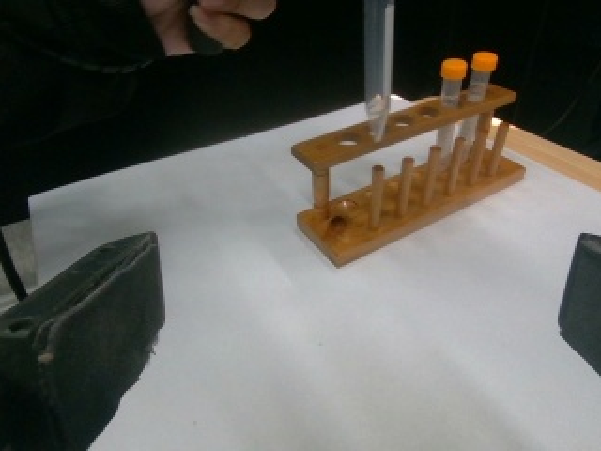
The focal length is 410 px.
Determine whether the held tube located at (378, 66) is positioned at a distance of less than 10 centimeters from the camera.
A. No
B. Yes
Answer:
A
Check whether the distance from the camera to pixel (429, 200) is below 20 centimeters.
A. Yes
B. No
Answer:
B
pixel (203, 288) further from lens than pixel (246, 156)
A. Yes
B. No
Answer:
B
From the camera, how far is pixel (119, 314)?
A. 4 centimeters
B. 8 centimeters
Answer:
B
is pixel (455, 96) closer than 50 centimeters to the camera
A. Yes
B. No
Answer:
A
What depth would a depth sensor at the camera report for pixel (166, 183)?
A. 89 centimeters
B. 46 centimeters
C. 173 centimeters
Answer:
B
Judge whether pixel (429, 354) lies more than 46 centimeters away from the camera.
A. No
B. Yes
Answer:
A
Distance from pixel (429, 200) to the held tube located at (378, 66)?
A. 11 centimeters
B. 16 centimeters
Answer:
B
